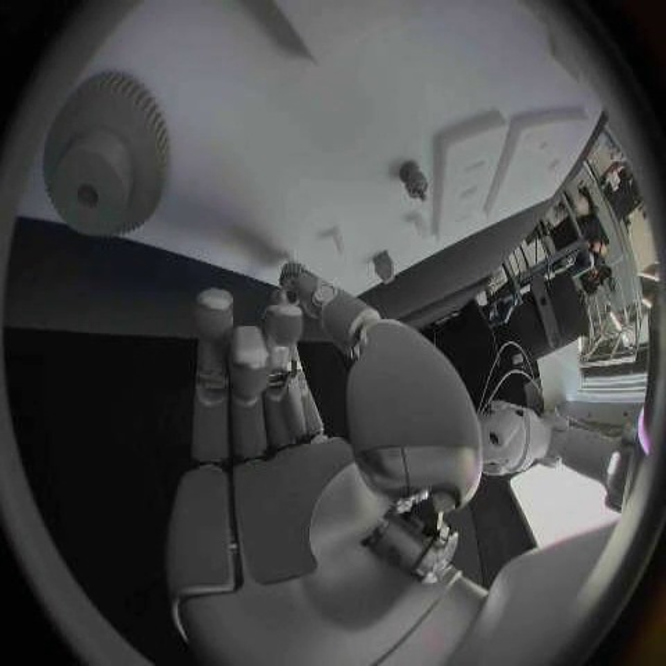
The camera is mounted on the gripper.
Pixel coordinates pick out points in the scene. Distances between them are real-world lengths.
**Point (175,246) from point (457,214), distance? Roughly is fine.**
approx. 0.23 metres

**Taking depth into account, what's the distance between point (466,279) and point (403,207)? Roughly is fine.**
approx. 0.47 metres

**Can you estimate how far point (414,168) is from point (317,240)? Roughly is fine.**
approx. 0.08 metres

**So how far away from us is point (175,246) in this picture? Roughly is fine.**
approx. 0.09 metres

